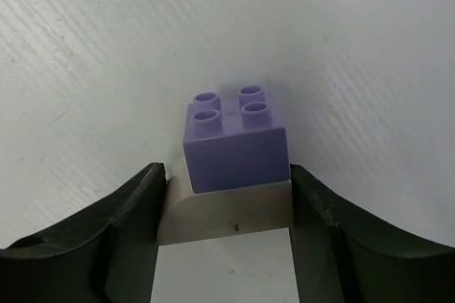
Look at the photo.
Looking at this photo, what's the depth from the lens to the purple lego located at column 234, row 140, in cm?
11.4 centimetres.
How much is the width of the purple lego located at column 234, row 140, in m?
0.031 metres.
